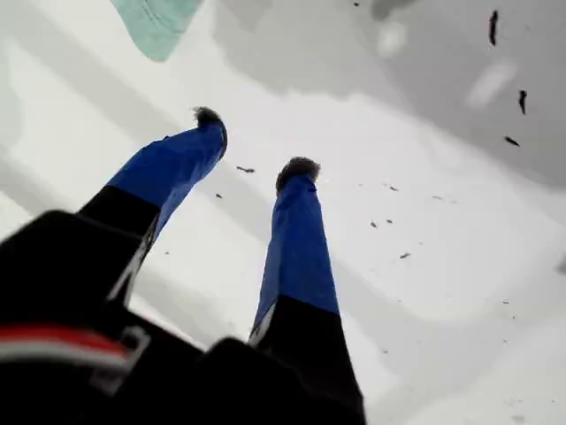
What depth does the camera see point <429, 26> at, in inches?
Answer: 6.3 inches.
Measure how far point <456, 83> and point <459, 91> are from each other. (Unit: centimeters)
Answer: 0.3 centimeters.
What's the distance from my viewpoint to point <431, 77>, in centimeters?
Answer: 17.0 centimeters.
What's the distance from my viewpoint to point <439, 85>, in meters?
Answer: 0.170 meters.
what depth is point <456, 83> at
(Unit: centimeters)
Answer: 16.8 centimeters.
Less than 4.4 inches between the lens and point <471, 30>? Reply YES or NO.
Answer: NO.
